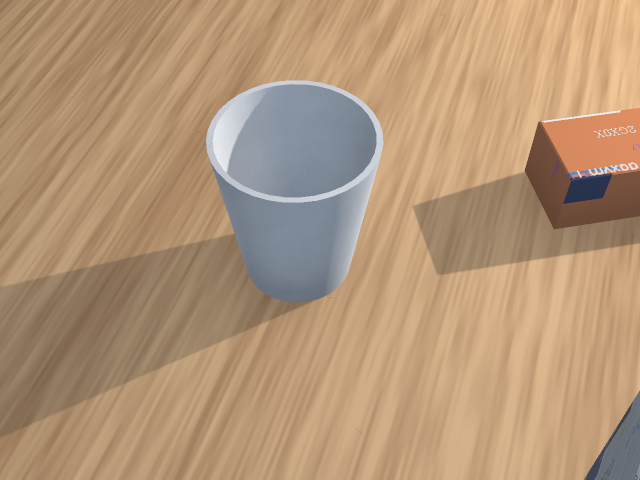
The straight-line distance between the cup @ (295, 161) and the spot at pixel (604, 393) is 192 millimeters.
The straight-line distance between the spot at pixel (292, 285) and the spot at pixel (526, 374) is 123 millimeters.
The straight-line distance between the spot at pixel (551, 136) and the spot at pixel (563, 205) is 39 millimeters.
